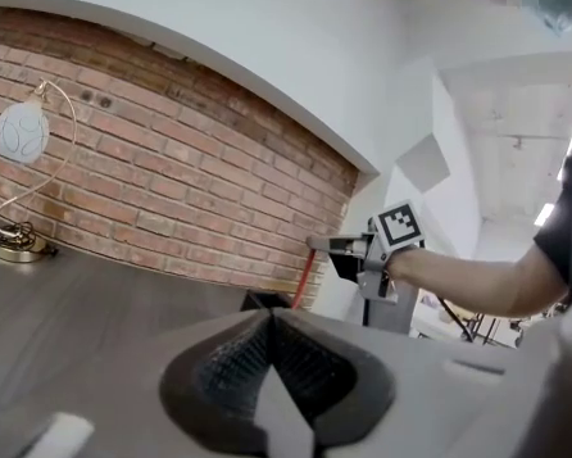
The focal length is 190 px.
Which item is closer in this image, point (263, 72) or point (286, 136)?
point (263, 72)

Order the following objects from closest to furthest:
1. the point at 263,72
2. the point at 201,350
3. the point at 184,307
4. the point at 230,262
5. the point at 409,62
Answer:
the point at 201,350 < the point at 184,307 < the point at 263,72 < the point at 230,262 < the point at 409,62

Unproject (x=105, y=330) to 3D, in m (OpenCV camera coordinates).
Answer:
(-0.310, 0.187, 0.236)

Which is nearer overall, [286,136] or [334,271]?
[286,136]

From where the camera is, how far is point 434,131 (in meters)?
0.69

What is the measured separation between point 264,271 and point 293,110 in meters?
0.61

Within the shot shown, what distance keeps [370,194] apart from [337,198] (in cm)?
15.3

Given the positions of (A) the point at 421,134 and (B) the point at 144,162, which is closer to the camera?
(B) the point at 144,162

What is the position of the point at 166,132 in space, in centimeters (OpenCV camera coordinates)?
(-35.5, -28.9, 47.2)

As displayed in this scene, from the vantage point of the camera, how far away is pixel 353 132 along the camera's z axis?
71.1 centimetres

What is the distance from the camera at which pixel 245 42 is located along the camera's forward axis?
1.360ft

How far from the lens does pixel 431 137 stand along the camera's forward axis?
70.1cm

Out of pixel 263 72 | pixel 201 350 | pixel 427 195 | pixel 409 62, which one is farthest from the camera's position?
pixel 427 195

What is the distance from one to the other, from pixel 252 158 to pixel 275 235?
0.31m

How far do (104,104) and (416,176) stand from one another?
52.20 inches

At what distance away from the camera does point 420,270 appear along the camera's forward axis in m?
0.26

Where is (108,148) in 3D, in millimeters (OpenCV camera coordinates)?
(-501, -228, 389)

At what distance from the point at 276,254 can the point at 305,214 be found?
0.689ft

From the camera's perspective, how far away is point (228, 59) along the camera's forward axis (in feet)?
1.34

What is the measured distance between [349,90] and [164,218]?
0.84m

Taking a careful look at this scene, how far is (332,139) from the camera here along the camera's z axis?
0.71m

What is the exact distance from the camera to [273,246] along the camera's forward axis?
76.7 centimetres

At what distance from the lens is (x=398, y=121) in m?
0.82
